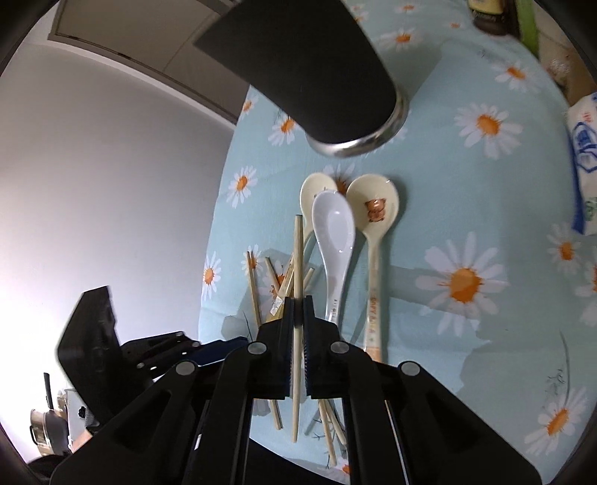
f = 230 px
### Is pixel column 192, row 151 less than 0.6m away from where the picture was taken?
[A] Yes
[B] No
[B]

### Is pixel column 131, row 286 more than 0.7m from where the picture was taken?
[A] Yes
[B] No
[A]

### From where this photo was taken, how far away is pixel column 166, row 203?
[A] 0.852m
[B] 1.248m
[B]

